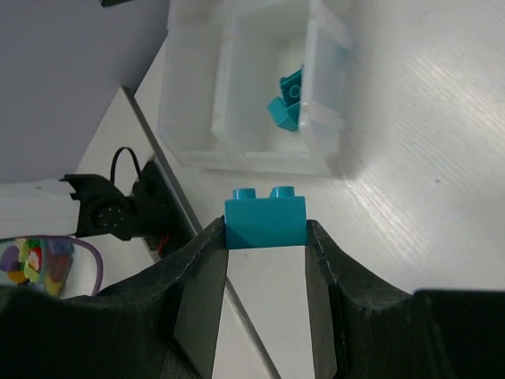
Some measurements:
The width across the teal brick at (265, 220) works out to 2 cm.
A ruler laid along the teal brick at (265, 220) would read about 3 cm.
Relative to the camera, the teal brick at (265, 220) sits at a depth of 13 cm.
